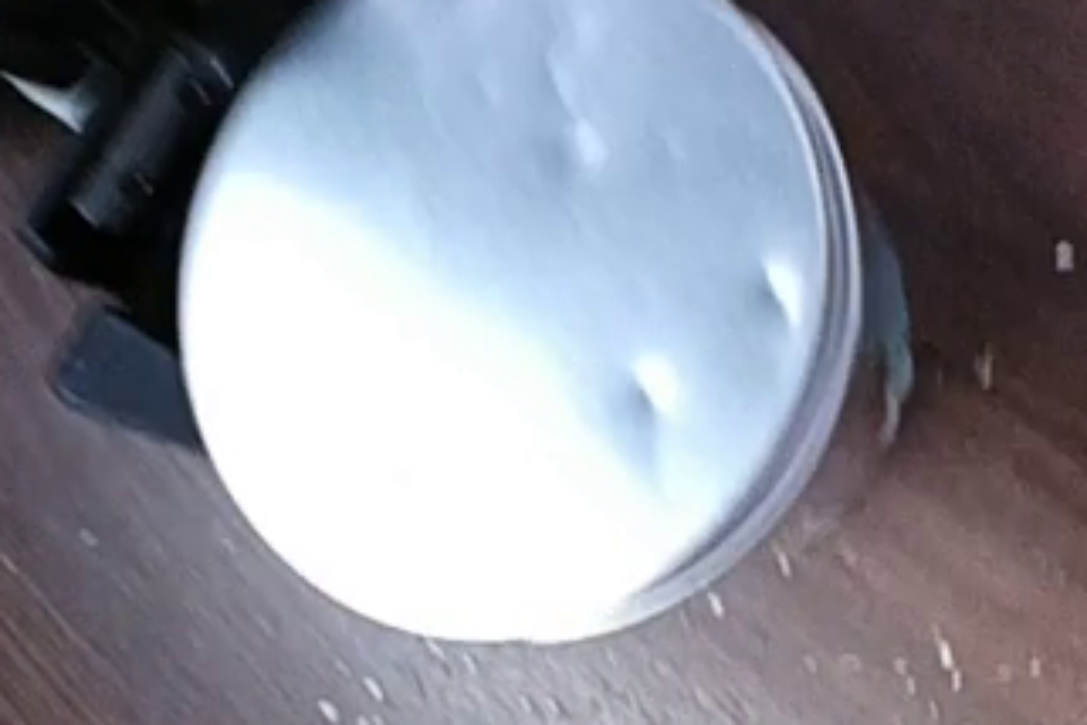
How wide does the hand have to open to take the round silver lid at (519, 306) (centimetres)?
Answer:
About 7.9 centimetres.
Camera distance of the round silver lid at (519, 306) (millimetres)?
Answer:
About 123 millimetres.
